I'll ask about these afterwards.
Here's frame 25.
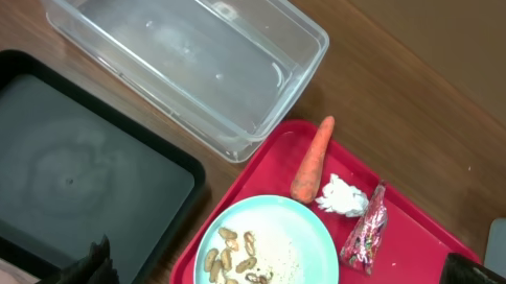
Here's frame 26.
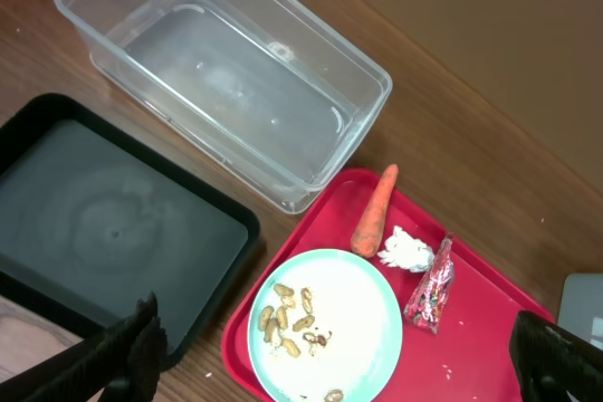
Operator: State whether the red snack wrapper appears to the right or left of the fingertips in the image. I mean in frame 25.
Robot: right
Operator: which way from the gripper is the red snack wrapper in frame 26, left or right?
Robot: right
